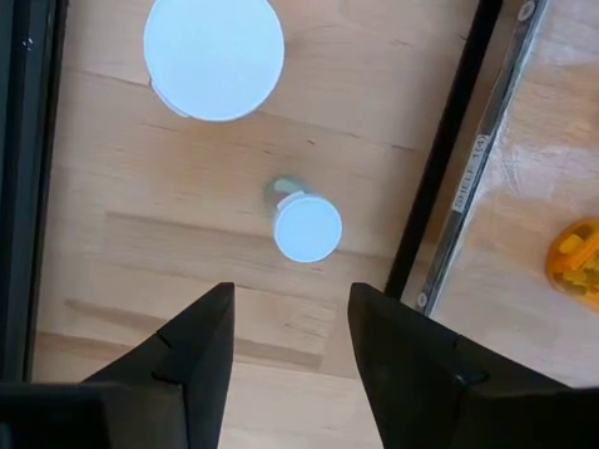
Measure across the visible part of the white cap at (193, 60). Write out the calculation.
Actual size ≈ 4.4 cm
Edges: (145, 60), (283, 60)
Size in pixels = 283 - 145 = 138 px
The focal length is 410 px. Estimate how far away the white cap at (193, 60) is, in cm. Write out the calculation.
Depth = focal length * actual size / size in pixels = 410 * 4.4 / 138 = 13.1 cm
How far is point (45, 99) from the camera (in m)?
0.179
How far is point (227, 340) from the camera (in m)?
0.086
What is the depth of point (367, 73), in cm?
19.9
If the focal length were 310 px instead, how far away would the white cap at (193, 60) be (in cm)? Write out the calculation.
Depth = focal length * actual size / size in pixels = 310 * 4.4 / 138 = 9.9 cm
